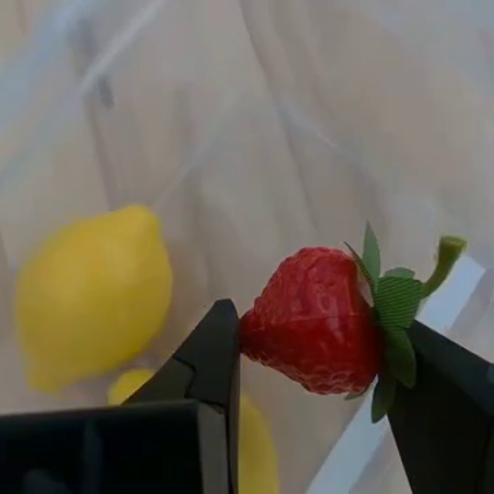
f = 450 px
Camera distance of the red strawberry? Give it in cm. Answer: approx. 9 cm
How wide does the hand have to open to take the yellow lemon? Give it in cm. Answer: approx. 4 cm
